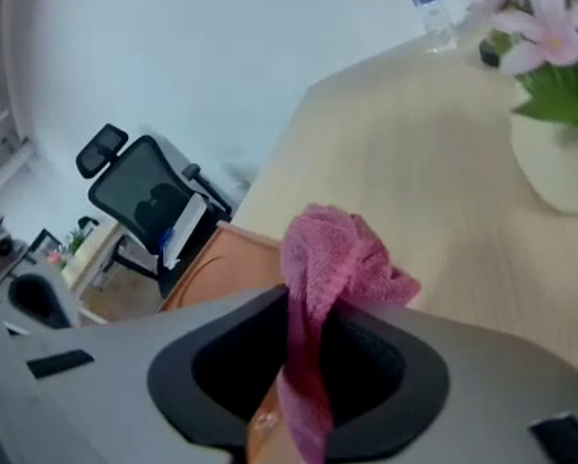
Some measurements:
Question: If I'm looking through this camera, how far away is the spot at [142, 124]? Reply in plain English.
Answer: The z-distance from the camera to the spot at [142, 124] is 119.8 cm.

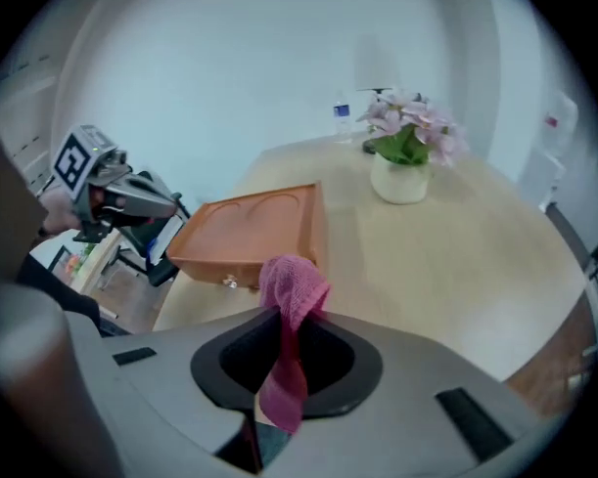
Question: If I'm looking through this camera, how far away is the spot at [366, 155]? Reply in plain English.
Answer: The z-distance from the camera to the spot at [366, 155] is 43.5 cm.

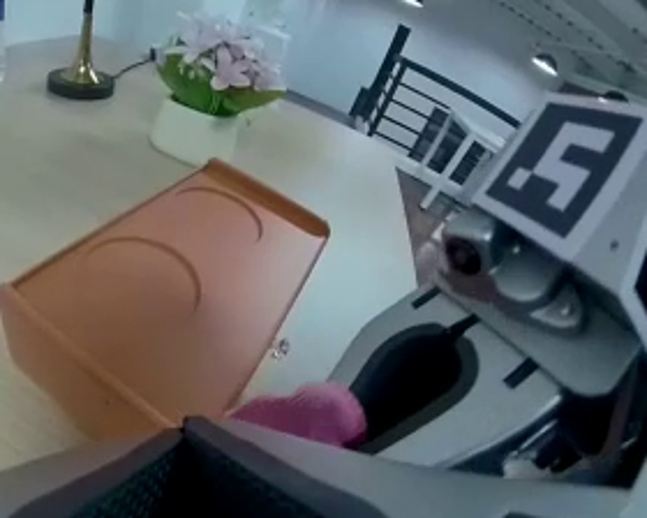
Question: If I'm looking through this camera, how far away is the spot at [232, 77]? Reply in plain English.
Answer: The z-distance from the camera to the spot at [232, 77] is 38.8 cm.

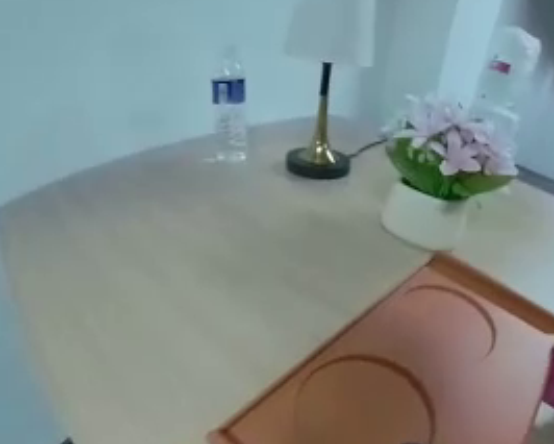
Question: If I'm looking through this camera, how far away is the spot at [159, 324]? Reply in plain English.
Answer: The z-distance from the camera to the spot at [159, 324] is 30.9 cm.

